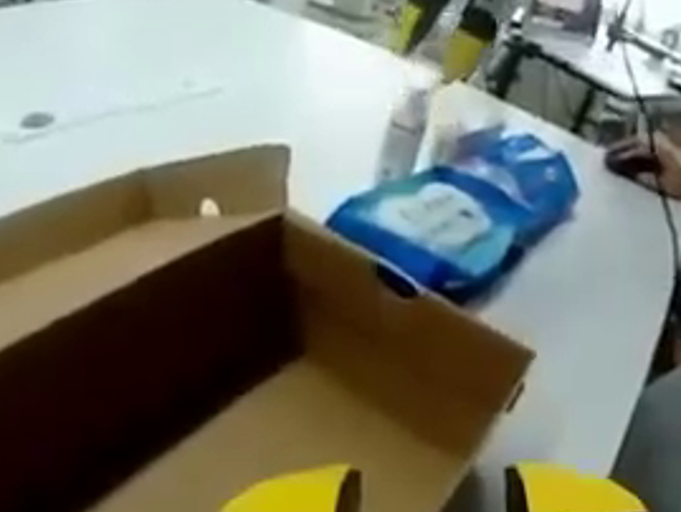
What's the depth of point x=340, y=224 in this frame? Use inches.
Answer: 16 in
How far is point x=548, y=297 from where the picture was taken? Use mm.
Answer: 425 mm
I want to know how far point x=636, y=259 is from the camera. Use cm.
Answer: 51 cm
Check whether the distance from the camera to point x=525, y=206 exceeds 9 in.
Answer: yes
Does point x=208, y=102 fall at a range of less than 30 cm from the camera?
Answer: no
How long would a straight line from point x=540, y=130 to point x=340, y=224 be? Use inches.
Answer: 22 in
